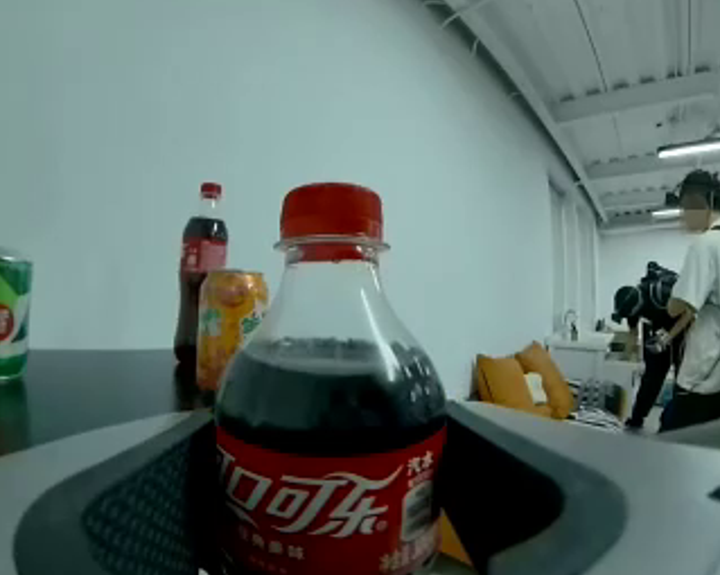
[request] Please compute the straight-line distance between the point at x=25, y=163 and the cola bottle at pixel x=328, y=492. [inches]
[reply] 28 in.
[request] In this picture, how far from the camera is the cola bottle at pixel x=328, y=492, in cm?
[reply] 7 cm.
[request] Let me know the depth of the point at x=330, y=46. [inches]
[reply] 37 in.
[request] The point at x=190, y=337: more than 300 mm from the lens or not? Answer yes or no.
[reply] Yes.
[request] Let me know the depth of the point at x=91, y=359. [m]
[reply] 0.34 m.
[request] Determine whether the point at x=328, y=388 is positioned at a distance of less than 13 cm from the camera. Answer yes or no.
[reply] Yes.
